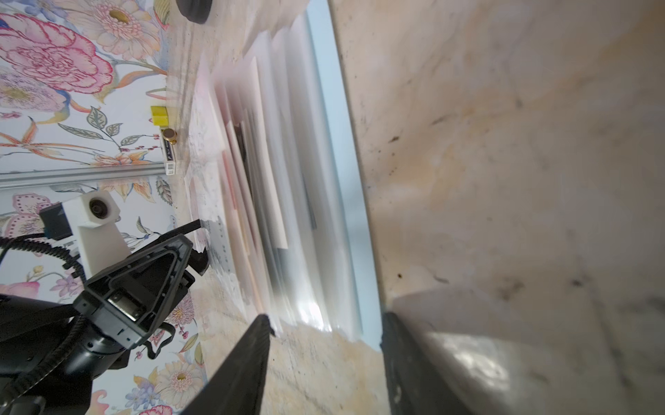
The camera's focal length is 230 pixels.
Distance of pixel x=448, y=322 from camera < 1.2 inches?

Nope.

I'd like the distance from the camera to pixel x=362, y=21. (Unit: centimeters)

8.5

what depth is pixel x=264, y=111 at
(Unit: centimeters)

11.7

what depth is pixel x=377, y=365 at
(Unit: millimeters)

106

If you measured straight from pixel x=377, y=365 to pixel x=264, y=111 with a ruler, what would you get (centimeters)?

12.6

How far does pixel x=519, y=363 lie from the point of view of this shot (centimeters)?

6.3

